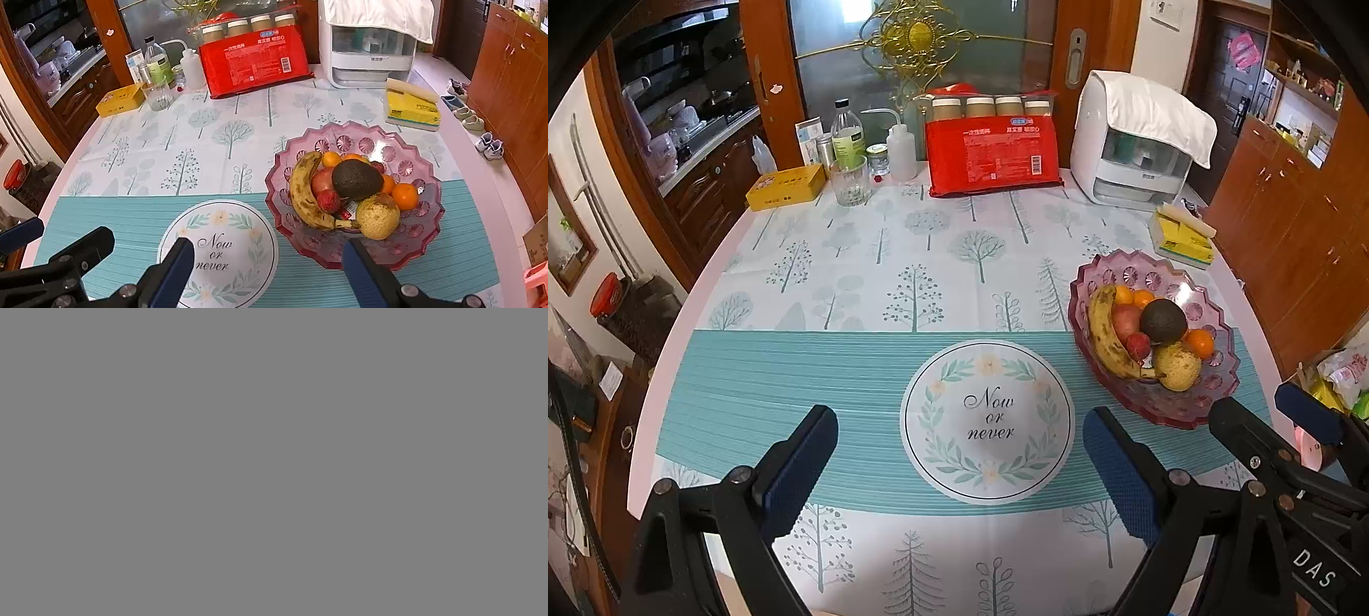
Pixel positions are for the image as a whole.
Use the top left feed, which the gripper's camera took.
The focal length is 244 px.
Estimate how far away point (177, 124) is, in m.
0.60
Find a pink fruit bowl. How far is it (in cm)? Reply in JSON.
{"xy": [419, 252], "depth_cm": 25.5}
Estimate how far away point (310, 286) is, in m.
0.32
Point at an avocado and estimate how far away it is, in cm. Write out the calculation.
Location: (357, 179)
Opposite edges: (351, 201), (362, 161)
Size in pixels = √((362 - 351)² + (201 - 161)²) = 41 px
True size ≈ 5.6 cm
Distance from the camera = focal length × true size / size in pixels = 244 × 5.6 / 41 = 33.3 cm
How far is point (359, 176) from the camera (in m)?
0.31
